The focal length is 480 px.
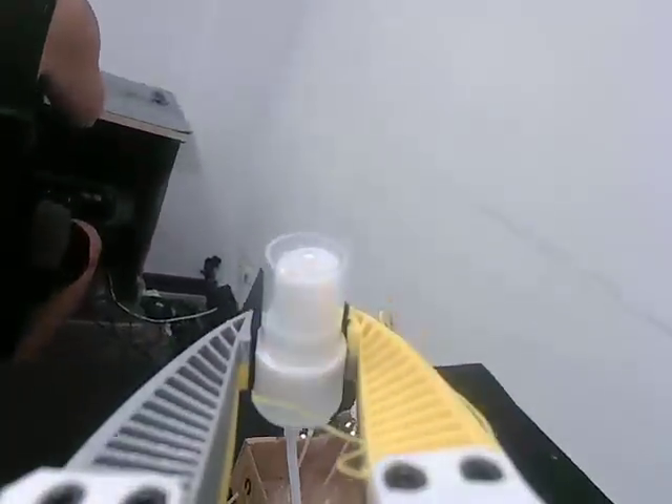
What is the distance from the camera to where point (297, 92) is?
1603 millimetres

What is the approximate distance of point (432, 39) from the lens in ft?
3.679

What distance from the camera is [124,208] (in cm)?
182.4

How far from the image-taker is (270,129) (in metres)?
1.720

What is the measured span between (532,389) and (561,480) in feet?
0.503

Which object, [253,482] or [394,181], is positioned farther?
[394,181]

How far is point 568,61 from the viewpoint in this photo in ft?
2.727

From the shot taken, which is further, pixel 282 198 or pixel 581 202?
pixel 282 198

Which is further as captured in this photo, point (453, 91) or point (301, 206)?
point (301, 206)

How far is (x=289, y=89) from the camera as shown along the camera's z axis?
5.418 feet

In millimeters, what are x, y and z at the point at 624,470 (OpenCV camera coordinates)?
(413, 310, 652)

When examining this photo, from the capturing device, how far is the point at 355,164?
1.295 meters

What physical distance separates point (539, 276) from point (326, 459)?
1.718ft

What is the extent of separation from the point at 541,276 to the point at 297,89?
3.559ft

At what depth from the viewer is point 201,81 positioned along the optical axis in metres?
1.815

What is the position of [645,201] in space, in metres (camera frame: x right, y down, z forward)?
(0.464, -0.063, 0.690)

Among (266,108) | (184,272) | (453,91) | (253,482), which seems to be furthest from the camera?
(184,272)

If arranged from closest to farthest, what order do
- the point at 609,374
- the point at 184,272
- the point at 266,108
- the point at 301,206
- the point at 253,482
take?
the point at 253,482 < the point at 609,374 < the point at 301,206 < the point at 266,108 < the point at 184,272

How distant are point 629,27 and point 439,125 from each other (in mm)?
392

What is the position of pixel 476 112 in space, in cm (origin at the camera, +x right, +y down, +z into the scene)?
(31.4, -27.0, 98.2)

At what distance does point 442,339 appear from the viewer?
0.955 metres

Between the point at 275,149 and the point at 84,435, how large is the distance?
53.19 inches

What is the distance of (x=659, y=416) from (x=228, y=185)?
1625mm
